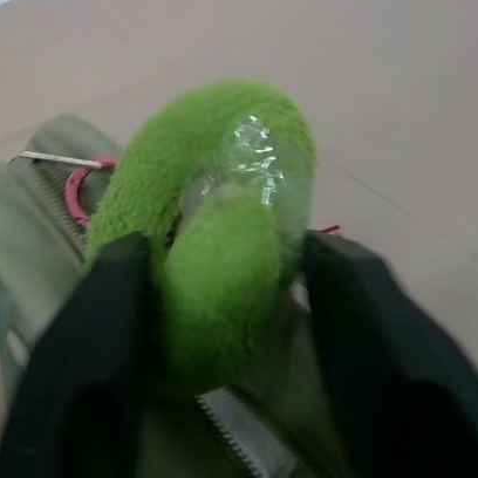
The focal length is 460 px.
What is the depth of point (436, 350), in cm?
6.4
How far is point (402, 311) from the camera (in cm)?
6.8
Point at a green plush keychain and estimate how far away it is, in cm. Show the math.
Location: (212, 179)
Opposite edges: (109, 186), (292, 278)
Size in the image = √((292 − 109)² + (278 − 186)²) = 205 px
Actual size ≈ 4.4 cm
Depth = focal length × actual size / size in the image = 460 × 4.4 / 205 = 9.9 cm
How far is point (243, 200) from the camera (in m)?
0.084
